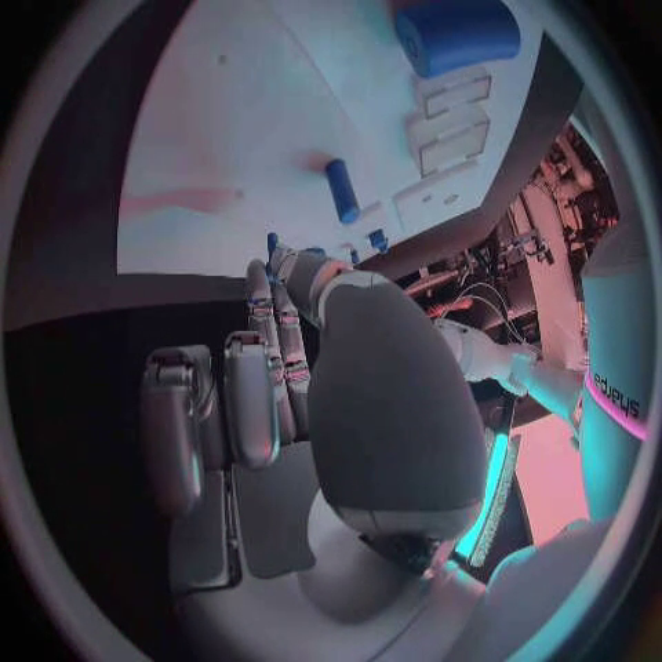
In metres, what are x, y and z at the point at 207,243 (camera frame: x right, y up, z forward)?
(-0.122, 0.071, 0.159)

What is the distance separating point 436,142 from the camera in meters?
0.101

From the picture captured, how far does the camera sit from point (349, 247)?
0.292 metres

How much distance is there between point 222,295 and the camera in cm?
30.8

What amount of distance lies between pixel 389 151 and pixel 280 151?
0.302 ft

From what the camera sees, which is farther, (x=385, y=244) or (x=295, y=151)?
(x=385, y=244)

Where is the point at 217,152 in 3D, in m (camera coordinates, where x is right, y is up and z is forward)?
(-0.067, 0.087, 0.081)

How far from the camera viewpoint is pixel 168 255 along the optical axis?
14.4 cm

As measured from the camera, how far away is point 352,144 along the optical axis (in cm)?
11.2

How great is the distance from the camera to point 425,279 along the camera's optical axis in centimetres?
162.2

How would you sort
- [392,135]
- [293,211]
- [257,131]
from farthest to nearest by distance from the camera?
[293,211] > [392,135] > [257,131]

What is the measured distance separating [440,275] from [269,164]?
5.968 feet

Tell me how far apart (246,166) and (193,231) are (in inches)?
2.97

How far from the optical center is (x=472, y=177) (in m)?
0.168

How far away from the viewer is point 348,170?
0.138 m

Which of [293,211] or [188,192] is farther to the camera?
[293,211]

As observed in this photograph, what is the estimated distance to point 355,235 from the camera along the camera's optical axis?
25.5 cm

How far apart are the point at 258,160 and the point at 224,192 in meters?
0.034

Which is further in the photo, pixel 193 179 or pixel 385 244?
pixel 385 244

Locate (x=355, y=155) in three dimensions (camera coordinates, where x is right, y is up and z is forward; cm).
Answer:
(2.2, 11.2, 12.3)

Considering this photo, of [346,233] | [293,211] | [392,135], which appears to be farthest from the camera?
[346,233]

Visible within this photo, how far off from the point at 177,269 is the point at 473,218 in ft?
1.794

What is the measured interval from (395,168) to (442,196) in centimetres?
10.6
